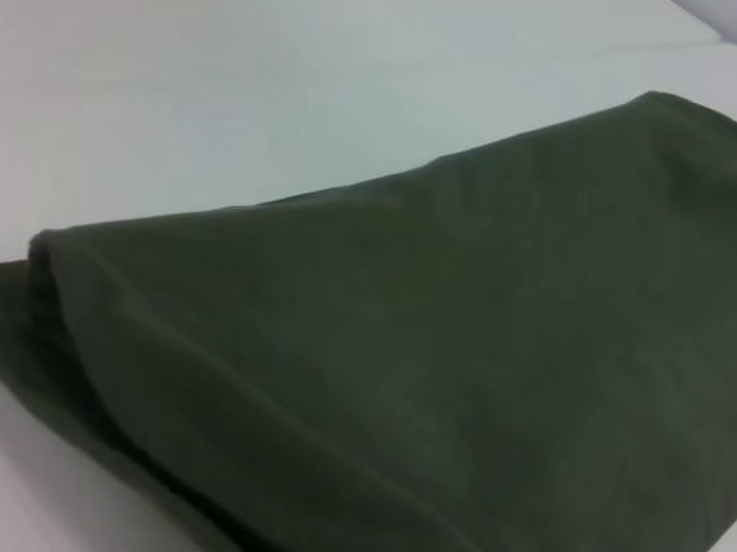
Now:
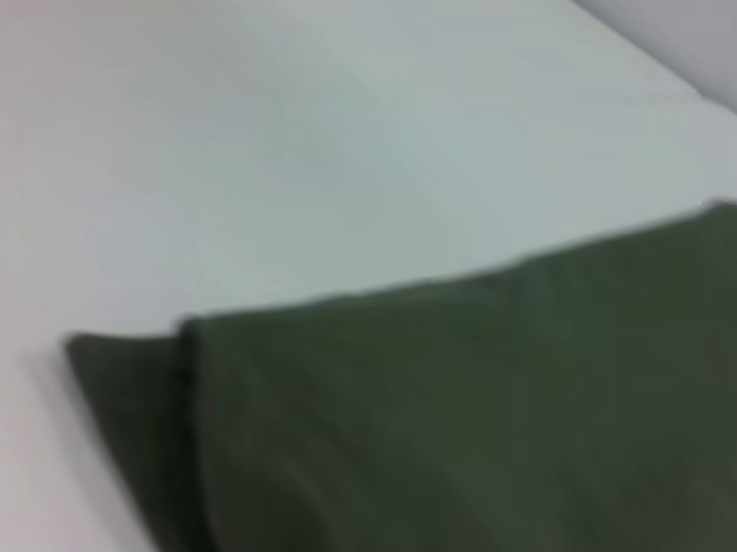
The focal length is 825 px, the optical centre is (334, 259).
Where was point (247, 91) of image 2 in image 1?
[244, 64]
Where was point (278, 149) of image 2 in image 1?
[280, 130]
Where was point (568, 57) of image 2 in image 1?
[586, 4]
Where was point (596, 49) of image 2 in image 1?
out of view
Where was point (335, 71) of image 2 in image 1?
[339, 35]
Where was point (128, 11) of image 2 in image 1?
out of view
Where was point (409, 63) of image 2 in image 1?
[417, 20]
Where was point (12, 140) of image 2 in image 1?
out of view
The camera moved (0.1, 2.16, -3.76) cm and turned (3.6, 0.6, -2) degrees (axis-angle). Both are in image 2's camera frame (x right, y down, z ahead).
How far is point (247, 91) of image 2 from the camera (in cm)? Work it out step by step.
Same point in image 1: (244, 64)
Lens distortion: small
With the camera's turn undone = (244, 64) rotated by (-3.6, -0.6, 2) degrees = (242, 115)
Parallax in y = 115 - 91 = 24 px
Pixels from centre = 115 - 259 = -144 px
Depth = (focal length * move down - pixels from centre * move ahead) / parallax = (825 * 2.16 - (-144) * (-3.76)) / 24 = (1782 - 541.44) / 24 = 1240.56 / 24 = 51.7 cm
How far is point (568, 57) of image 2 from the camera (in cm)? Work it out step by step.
Same point in image 1: (586, 4)
Lens distortion: small
With the camera's turn undone = (586, 4) rotated by (-3.6, -0.6, 2) degrees = (580, 69)
Parallax in x = 580 - 568 = 12 px
Pixels from centre = 580 - 334 = 246 px
Depth = (focal length * move right - pixels from centre * move ahead) / parallax = (825 * 0.1 - 246 * (-3.76)) / 12 = (82.5 - (-924.96)) / 12 = 1007.46 / 12 = 84.0 cm
